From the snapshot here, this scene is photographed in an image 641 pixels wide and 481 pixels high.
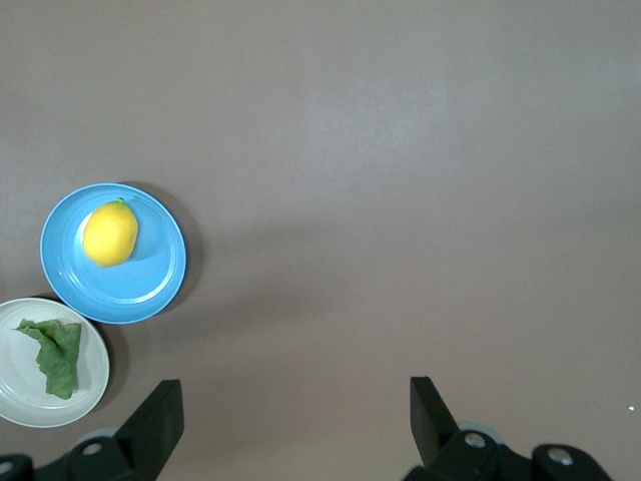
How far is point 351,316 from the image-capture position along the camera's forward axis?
579 mm

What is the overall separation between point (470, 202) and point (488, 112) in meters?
0.127

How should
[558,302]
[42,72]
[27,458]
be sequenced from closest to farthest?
[27,458], [42,72], [558,302]

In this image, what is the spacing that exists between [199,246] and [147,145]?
155mm

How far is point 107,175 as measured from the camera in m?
0.539

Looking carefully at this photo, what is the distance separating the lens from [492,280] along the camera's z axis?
0.574 metres

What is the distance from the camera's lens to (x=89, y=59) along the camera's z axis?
514 mm

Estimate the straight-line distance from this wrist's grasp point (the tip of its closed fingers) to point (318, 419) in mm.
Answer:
492

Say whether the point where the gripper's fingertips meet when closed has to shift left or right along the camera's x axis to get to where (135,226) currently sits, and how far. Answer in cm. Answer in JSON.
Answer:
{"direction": "left", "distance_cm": 24.2}

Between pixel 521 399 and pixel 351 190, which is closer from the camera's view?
pixel 351 190

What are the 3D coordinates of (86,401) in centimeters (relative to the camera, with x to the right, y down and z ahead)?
(-35.6, 24.0, 57.8)

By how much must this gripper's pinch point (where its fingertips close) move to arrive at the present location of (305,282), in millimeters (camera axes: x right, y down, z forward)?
(-14, -1, 405)

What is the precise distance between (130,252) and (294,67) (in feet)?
1.099

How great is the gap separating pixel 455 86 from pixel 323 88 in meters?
0.182

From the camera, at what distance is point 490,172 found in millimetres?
549

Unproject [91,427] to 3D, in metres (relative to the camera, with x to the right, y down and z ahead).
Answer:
(-0.361, 0.289, 0.599)

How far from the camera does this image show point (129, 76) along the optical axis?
1.702 feet

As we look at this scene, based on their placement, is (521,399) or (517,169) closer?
(517,169)

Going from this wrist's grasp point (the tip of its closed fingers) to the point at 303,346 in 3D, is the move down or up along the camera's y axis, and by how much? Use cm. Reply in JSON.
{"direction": "down", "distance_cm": 9.7}

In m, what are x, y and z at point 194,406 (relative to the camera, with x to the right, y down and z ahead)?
(-0.198, 0.254, 0.597)

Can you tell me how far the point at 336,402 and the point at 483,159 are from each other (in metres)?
0.423

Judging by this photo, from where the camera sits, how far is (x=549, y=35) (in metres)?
0.521

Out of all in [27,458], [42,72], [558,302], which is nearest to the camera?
[27,458]

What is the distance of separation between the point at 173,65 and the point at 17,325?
1.435ft

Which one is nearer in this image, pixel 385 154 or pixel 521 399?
pixel 385 154

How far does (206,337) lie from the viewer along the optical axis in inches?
22.81

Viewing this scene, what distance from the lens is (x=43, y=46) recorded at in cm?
51.0
